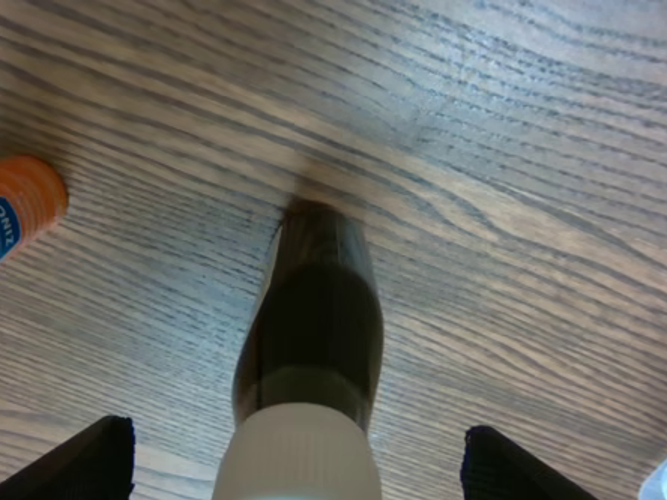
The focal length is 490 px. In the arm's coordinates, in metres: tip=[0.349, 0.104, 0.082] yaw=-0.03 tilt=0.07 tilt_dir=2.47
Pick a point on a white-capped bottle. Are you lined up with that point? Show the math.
White-capped bottle: at (310, 377)
Going straight down, the gripper lands at: (309, 267)
Error right in the picture ≈ 0.004 m
Error up in the picture ≈ 0.015 m (measured parallel to the ground, though from here the point appears below the landing spot)
Picture right, in the arm's axes = (cos(yaw), sin(yaw)) = (cos(-0.03), sin(-0.03)) = (1.000, -0.030)
Picture up, in the arm's axes = (-sin(yaw), cos(yaw)) = (0.030, 1.000)
Move = error right · picture right + error up · picture up = 0.004 · (1.000, -0.030) + 0.015 · (0.030, 1.000) = (0.004, 0.015) m
Goal = tip + move = (0.349, 0.104) + (0.004, 0.015) = (0.353, 0.119) m
Length of the move = √(0.004² + 0.015²) = 0.016 m
Lined up (within 0.02 m)? 0.016 < 0.02, so yes
